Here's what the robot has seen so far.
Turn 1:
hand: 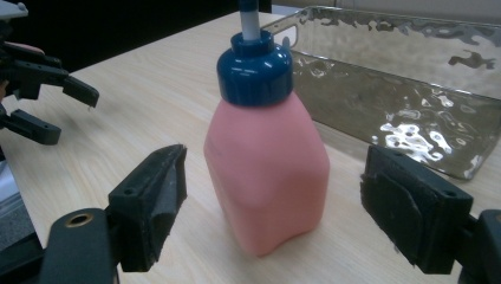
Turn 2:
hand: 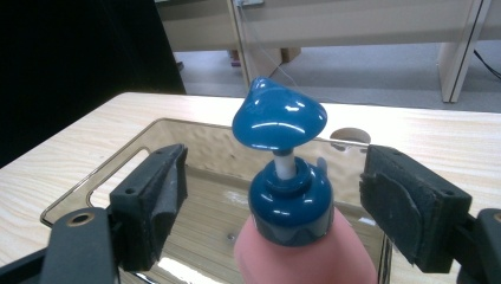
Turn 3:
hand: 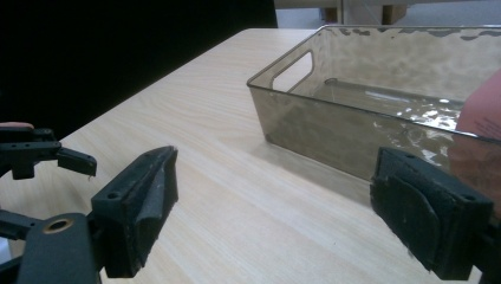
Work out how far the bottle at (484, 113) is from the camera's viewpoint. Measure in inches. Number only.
6.2
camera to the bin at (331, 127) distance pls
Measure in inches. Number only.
8.3
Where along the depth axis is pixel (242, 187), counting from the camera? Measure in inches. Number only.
10.3
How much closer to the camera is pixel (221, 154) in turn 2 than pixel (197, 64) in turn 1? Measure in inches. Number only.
5.7
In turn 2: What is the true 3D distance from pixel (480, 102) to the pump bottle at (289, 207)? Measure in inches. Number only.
79.6
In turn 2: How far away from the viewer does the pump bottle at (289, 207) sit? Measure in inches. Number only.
4.1
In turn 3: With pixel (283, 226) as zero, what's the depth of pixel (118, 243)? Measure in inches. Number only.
-6.0
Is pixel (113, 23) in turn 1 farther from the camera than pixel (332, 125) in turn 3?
yes
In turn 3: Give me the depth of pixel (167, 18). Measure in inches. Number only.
43.3
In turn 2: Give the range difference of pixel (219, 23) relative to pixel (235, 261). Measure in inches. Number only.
61.7
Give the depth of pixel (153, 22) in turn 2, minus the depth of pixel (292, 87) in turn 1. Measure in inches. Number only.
44.7
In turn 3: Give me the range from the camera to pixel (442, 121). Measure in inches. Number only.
10.2
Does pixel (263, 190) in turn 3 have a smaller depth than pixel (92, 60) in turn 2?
yes
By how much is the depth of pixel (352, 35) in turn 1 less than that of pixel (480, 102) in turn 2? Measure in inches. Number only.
46.8
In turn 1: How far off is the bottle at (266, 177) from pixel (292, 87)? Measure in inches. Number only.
1.9
